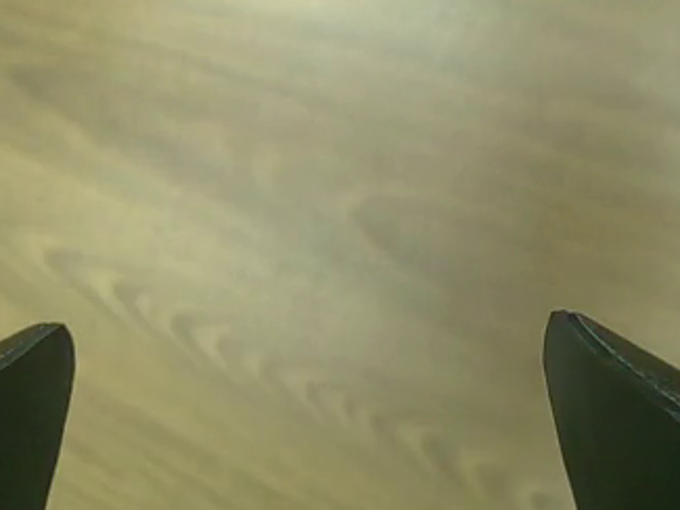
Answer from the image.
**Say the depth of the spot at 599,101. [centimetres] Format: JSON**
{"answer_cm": 26.0}

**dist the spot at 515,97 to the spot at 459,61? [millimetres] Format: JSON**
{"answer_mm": 22}

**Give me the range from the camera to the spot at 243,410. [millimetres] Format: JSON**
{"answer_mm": 320}

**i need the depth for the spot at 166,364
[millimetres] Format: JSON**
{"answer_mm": 329}

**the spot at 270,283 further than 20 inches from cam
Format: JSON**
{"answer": false}

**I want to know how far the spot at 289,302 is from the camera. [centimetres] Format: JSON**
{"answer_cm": 30.7}

